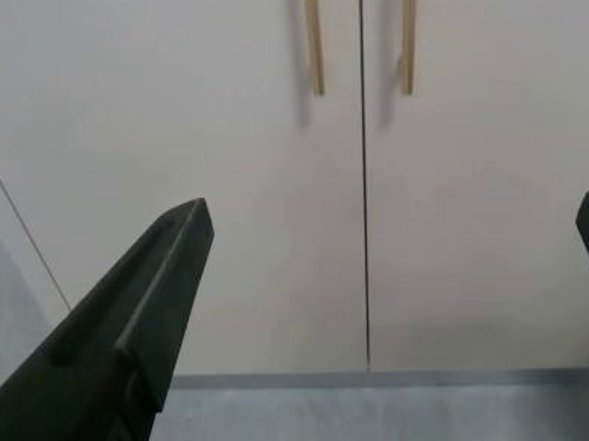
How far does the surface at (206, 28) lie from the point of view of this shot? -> 16.4 in.
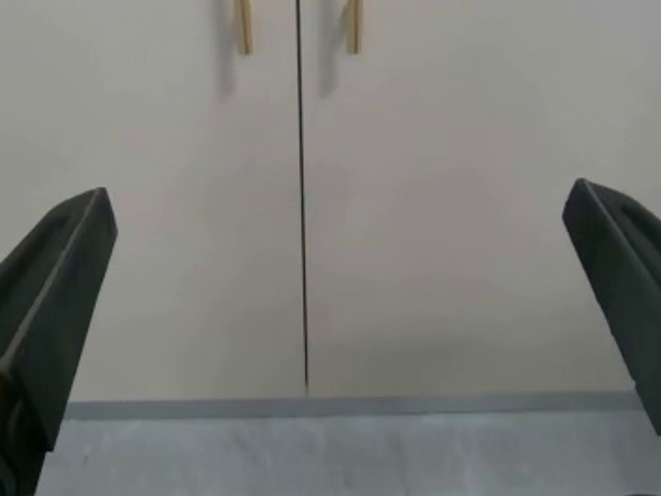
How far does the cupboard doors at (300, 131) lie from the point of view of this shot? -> 18.5 in.
